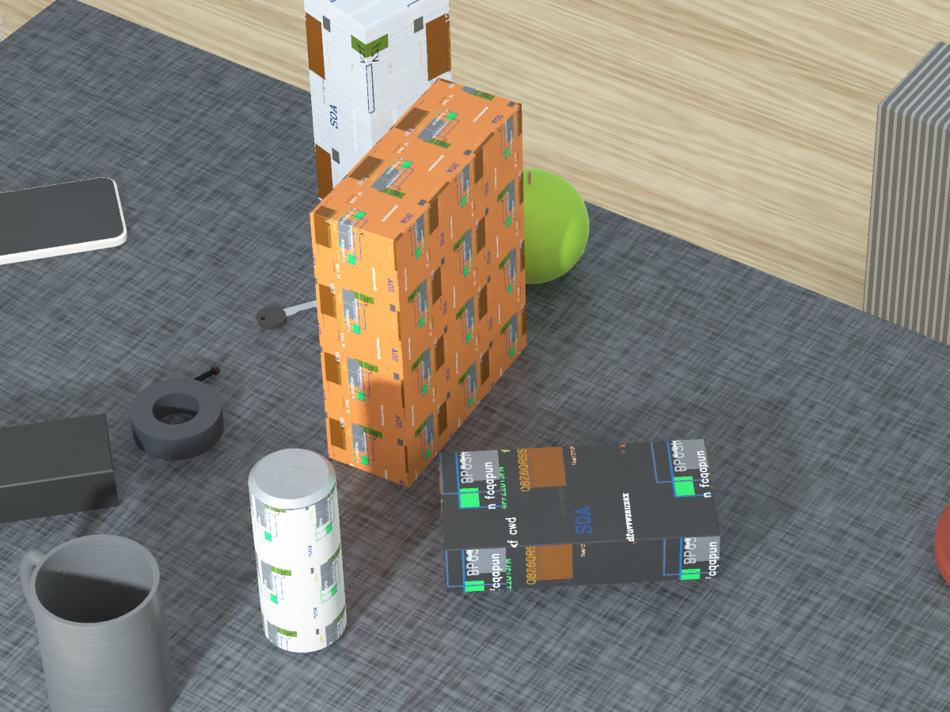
Question: Estimate how far from the lens pixel (160, 544) is. No need to be exact. Use a full sentence.
Answer: From the lens, pixel (160, 544) is about 2.0m away.

Question: Which of the bolt at (209, 373) and the mug at (106, 650) is at the front, depth-wise? Use a full sentence.
Answer: Out of the bolt at (209, 373) and the mug at (106, 650), closest to the camera is the mug.

Question: I need to know: is the can at (298, 550) over 4m from the camera?
Answer: nope

Question: The box at (578, 516) is how far from the camera? No need to be exact. Use a full sentence.
Answer: The range from the camera to the box at (578, 516) is 2.0m.

Question: Of pixel (457, 283) and pixel (454, 70), which is a longer way from the camera? Use a full sentence.
Answer: Between pixel (454, 70) and pixel (457, 283), the one that lies farther from the camera is pixel (454, 70).

Question: Pixel (348, 353) and pixel (458, 14): which of them is farther from the lens? Use a full sentence.
Answer: From the camera's viewpoint, the farther of pixel (348, 353) and pixel (458, 14) is pixel (458, 14).

